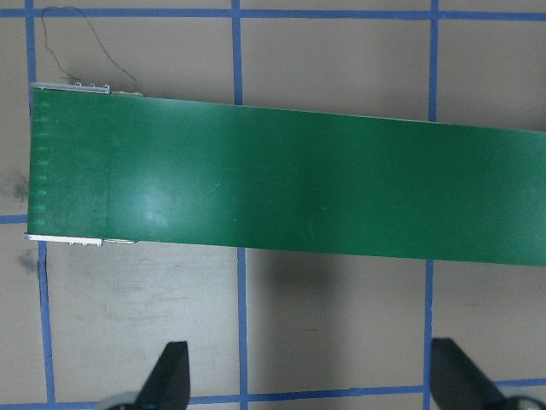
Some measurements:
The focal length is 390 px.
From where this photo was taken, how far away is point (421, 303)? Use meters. Around 0.515 meters.
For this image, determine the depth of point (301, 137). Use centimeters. Around 42.2 centimeters.
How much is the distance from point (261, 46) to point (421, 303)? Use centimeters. Around 38.4 centimeters.
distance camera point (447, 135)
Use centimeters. Around 43.3 centimeters.
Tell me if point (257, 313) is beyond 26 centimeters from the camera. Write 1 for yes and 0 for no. 1
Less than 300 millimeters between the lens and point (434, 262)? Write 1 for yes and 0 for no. 0
